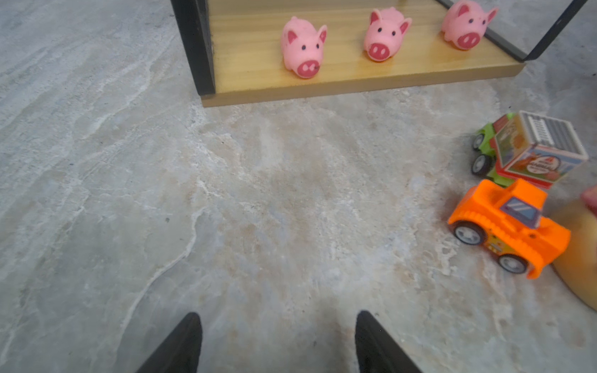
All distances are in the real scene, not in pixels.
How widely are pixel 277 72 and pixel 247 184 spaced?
10.0cm

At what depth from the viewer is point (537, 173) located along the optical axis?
14.3cm

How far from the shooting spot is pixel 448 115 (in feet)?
0.67

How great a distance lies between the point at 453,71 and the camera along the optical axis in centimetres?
22.1

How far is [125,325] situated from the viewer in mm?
101

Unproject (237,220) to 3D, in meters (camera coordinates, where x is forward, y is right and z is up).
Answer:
(0.134, -0.035, -0.018)

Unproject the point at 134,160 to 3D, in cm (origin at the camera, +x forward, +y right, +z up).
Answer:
(14.9, -10.8, 1.6)

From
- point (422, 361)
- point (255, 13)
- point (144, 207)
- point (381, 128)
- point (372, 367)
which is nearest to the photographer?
point (372, 367)

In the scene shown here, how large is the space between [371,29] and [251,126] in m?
0.13

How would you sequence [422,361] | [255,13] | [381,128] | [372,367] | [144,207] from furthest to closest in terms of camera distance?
[255,13] → [381,128] → [144,207] → [422,361] → [372,367]

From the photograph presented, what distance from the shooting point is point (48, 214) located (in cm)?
12.4

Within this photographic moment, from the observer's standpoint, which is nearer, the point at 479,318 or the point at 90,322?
the point at 90,322

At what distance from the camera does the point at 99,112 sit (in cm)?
17.0

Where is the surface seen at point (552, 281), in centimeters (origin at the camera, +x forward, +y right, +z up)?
(13.4, 12.9, -4.6)

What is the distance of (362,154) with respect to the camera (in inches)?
6.72

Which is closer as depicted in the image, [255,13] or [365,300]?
[365,300]

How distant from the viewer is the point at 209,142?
0.16m

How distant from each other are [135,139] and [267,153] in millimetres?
93

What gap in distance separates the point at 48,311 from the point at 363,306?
145 millimetres

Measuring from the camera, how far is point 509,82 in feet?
0.78

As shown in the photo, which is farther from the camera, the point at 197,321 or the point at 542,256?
the point at 542,256

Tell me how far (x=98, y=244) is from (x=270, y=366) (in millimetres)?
104

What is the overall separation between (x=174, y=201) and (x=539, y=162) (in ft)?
0.66
